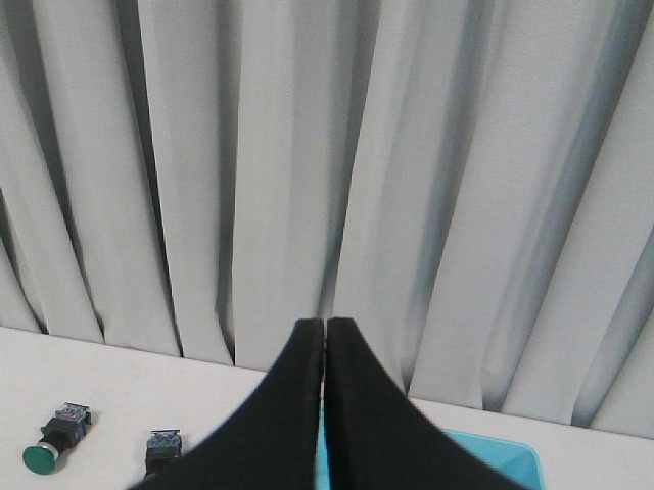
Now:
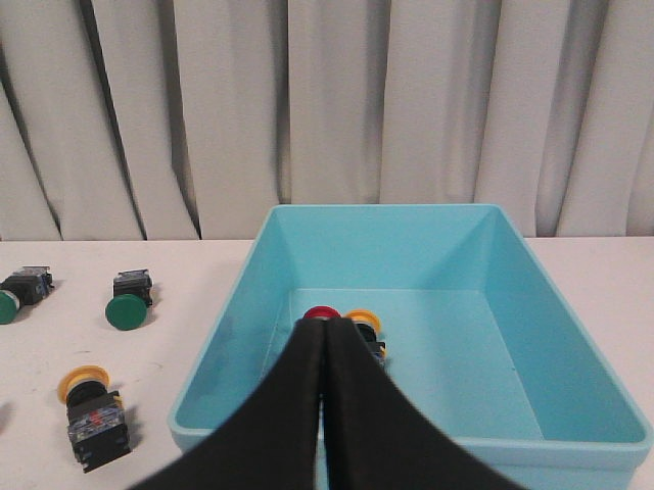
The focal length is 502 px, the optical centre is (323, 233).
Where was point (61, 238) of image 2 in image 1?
[104, 343]
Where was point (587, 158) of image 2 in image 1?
[637, 373]
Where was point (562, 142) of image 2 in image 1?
[614, 350]
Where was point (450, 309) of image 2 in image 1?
out of view
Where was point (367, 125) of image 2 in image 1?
[413, 300]
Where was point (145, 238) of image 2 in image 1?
[182, 355]
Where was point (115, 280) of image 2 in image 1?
[150, 443]
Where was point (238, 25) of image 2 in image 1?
[296, 210]
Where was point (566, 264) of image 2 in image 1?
[597, 475]
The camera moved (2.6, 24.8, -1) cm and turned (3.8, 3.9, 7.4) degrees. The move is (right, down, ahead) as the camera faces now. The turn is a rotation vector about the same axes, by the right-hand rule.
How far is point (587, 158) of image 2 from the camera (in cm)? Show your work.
Same point in image 1: (637, 373)
Lens distortion: small
Corrected for the turn = (637, 373) rotated by (-3.8, -3.9, -7.4) degrees = (613, 364)
Disparity in y = 364 - 158 = 206 px
Pixels from centre = 364 - 233 = 131 px
Depth = (focal length * move down - pixels from centre * move ahead) / disparity = (502 * 24.8 - 131 * (-1)) / 206 = (12449.6 - (-131)) / 206 = 12580.6 / 206 = 61.1 cm
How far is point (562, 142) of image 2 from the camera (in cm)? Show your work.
Same point in image 1: (614, 350)
Lens distortion: small
Corrected for the turn = (614, 350) rotated by (-3.8, -3.9, -7.4) degrees = (588, 345)
Disparity in y = 345 - 142 = 203 px
Pixels from centre = 345 - 233 = 112 px
Depth = (focal length * move down - pixels from centre * move ahead) / disparity = (502 * 24.8 - 112 * (-1)) / 203 = (12449.6 - (-112)) / 203 = 12561.6 / 203 = 61.9 cm
